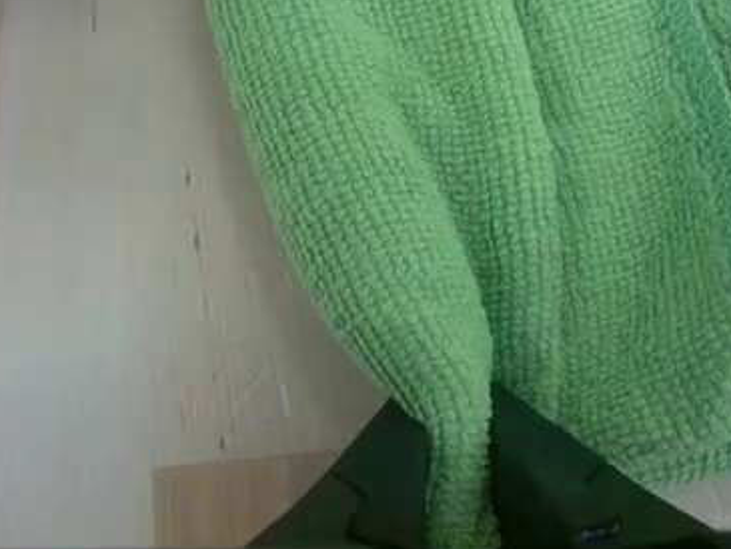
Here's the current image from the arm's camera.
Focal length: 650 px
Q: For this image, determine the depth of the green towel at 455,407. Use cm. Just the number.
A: 9.2
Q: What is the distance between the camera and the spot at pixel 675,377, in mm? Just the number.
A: 103
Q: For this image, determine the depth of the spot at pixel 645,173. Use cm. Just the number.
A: 11.6
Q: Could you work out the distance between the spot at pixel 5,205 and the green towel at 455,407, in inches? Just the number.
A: 3.3
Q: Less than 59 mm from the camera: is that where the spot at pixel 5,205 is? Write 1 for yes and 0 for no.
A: 0
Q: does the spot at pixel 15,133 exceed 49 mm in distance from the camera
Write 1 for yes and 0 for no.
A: 1
